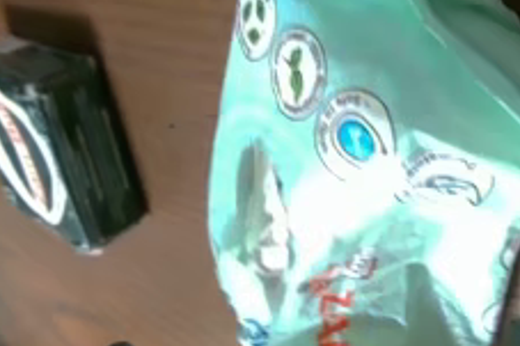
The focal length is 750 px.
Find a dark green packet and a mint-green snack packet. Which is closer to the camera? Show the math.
Dark green packet: pixel (37, 90), depth ≈ 22.4 cm
Mint-green snack packet: pixel (413, 134), depth ≈ 10.3 cm
Comparison: 10.3 < 22.4
Closer: mint-green snack packet
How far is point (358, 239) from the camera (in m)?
0.12
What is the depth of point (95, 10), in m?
0.22
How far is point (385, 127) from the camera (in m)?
0.11
